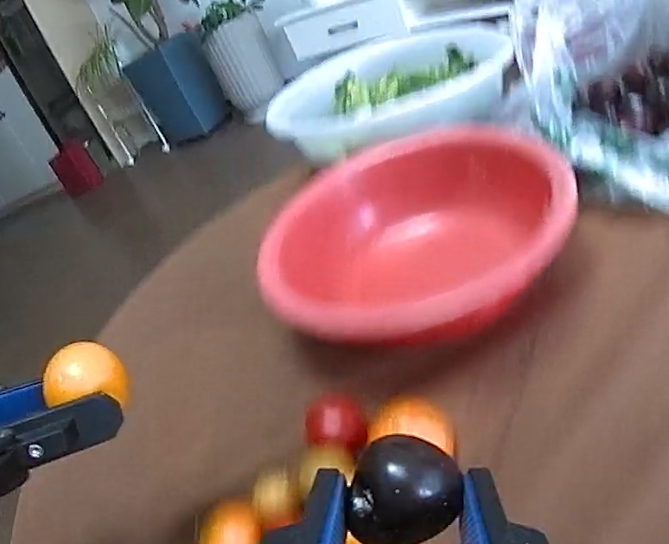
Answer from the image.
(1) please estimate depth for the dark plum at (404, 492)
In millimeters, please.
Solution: 103 mm.
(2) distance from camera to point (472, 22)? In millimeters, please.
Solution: 1868 mm.
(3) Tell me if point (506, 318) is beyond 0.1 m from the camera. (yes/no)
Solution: Yes.
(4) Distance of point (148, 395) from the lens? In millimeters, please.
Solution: 374 mm.
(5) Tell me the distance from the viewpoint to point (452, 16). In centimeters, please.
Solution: 186.3 cm.
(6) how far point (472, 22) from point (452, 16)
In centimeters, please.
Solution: 8.1 cm.
